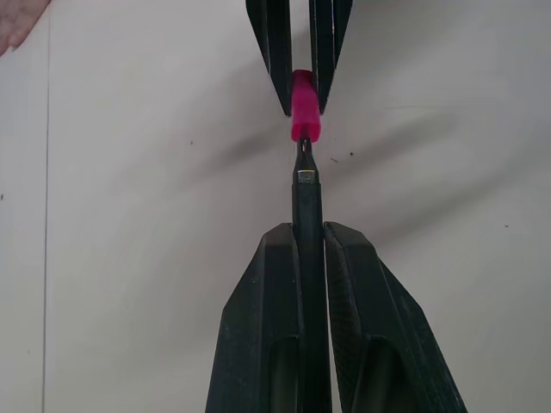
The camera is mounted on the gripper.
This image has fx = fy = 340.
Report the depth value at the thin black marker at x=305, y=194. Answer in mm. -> 99
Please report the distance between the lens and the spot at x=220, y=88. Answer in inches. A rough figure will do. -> 9
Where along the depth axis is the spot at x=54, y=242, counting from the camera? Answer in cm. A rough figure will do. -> 25
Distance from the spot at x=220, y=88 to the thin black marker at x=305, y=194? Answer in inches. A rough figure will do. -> 7
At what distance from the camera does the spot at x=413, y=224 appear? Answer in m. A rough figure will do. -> 0.15
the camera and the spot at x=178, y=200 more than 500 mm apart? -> no
